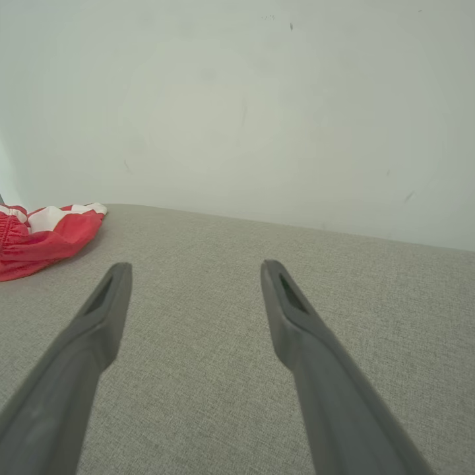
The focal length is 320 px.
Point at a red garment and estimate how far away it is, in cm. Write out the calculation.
Location: (14, 241)
Opposite edges: (18, 207), (20, 277)
Size in the image = √((20 - 18)² + (277 - 207)²) = 70 px
Real size ≈ 8.5 cm
Distance from the camera = focal length · real size / size in the image = 320 · 8.5 / 70 = 38.9 cm
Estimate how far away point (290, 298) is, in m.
0.093
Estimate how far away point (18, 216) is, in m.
0.377
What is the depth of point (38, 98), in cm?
84.1
